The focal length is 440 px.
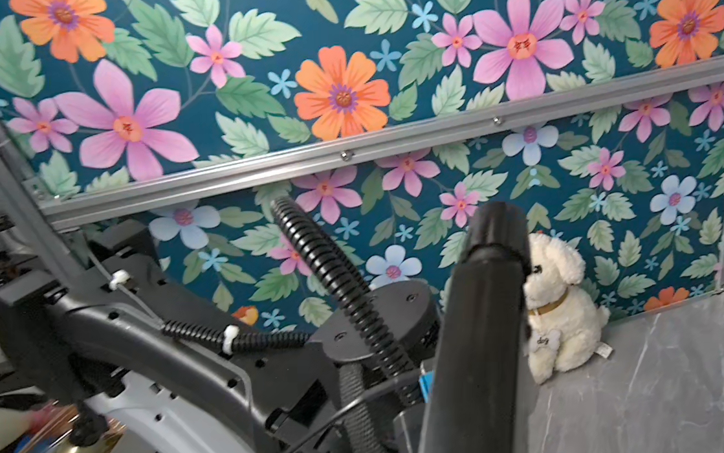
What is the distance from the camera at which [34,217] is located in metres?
0.656

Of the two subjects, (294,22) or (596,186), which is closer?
(294,22)

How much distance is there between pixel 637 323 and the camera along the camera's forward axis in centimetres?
67.0

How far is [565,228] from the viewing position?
67.2 centimetres

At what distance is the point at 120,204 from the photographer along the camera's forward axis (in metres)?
0.658

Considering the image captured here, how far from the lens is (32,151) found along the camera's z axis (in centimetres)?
65.9

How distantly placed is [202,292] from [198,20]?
35.0cm

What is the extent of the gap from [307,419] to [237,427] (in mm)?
46

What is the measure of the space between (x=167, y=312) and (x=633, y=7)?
627 millimetres

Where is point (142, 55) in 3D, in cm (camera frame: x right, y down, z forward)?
(-23.6, -17.8, 60.8)

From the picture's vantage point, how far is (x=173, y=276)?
730 mm

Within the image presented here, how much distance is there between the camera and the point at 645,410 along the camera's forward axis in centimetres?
53.6

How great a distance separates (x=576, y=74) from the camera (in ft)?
1.888

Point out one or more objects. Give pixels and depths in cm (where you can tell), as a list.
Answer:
- glossy nozzle (473, 397)
- plush dog (561, 310): 61.3 cm

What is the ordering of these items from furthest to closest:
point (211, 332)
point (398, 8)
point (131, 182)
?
point (131, 182) > point (398, 8) > point (211, 332)

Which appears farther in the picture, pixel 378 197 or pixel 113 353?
pixel 378 197

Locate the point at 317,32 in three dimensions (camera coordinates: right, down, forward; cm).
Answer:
(-4.4, -21.7, 58.2)

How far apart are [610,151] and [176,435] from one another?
63.8cm
